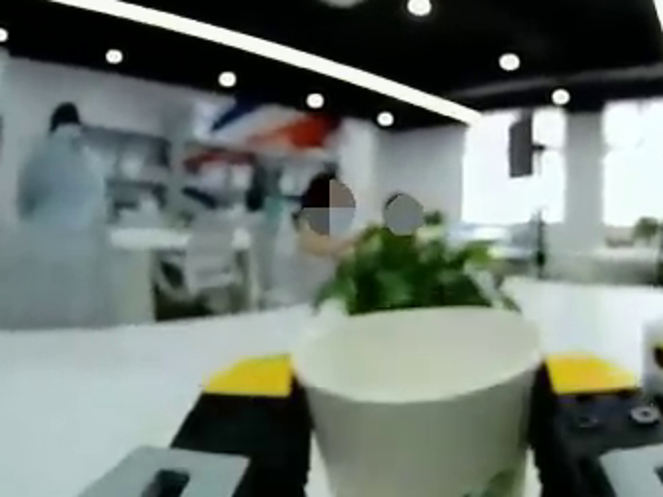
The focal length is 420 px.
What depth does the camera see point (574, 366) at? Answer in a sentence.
The distance from the camera to point (574, 366) comes out to 9cm.
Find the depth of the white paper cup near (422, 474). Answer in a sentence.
The white paper cup near (422, 474) is at a depth of 8cm.
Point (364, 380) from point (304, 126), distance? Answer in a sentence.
A straight line from point (364, 380) to point (304, 126) would be 639cm long.
